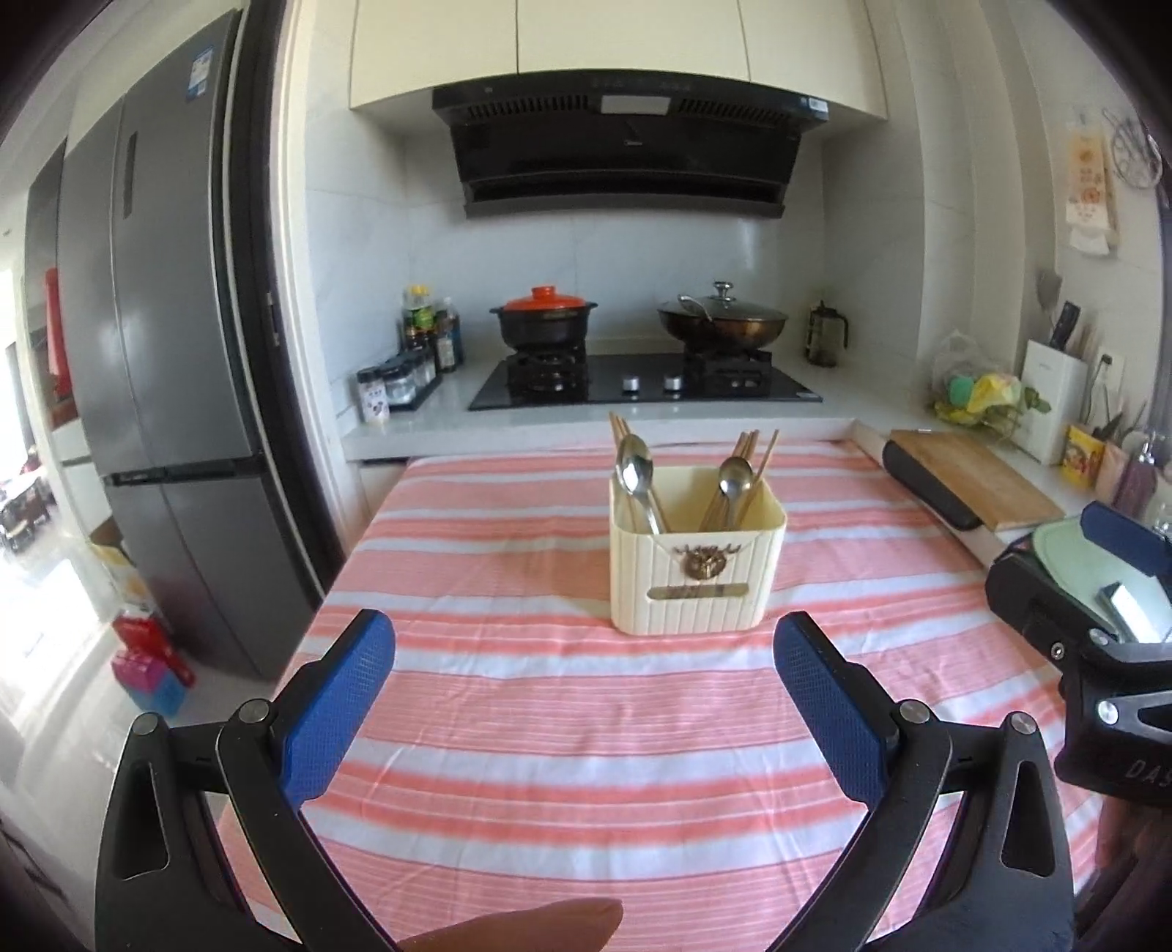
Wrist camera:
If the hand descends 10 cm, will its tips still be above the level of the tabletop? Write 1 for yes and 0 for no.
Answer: 1
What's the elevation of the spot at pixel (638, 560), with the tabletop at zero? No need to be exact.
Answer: about 9 cm
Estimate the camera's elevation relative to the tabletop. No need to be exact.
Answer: about 34 cm
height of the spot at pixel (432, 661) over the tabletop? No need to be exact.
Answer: about 0 cm
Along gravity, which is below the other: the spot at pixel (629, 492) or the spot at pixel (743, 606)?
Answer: the spot at pixel (743, 606)
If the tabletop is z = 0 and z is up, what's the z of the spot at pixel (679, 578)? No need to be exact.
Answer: about 7 cm
